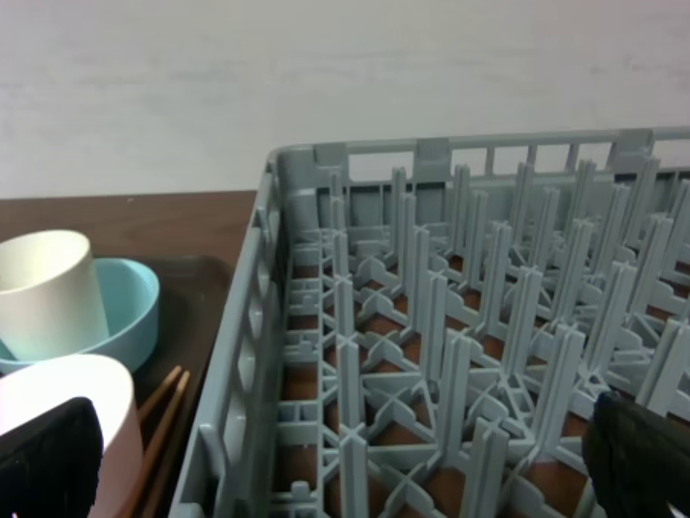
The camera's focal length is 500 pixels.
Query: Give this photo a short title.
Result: Empty dish rack beside used tableware
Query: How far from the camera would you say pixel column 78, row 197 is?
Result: 609 mm
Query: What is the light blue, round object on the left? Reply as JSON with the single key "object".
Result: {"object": "bowl"}
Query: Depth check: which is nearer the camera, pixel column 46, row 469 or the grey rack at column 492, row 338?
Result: pixel column 46, row 469
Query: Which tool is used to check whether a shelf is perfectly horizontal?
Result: A spirit level
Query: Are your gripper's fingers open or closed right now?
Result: Open
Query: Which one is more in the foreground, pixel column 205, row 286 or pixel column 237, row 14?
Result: pixel column 205, row 286
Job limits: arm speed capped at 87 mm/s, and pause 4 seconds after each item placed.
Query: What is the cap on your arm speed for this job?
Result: 87 mm/s
